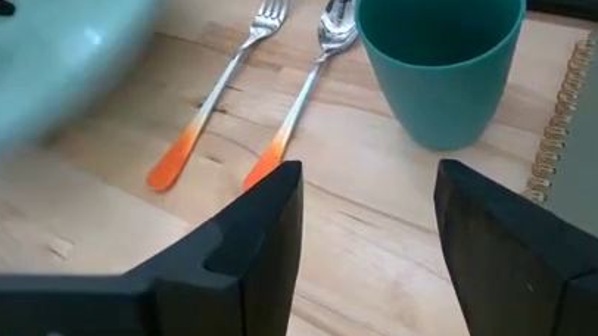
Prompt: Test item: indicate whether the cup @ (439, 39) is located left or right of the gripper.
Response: Right.

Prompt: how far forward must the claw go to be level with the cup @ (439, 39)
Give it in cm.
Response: ~17.9 centimetres.

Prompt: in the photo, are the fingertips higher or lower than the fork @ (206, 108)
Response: Lower.

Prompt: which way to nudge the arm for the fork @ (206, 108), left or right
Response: Left.

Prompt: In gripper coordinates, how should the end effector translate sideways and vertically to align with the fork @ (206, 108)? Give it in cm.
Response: 10.0 centimetres to the left, 7.4 centimetres down.

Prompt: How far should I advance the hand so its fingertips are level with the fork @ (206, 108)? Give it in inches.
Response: ~9.2 inches.

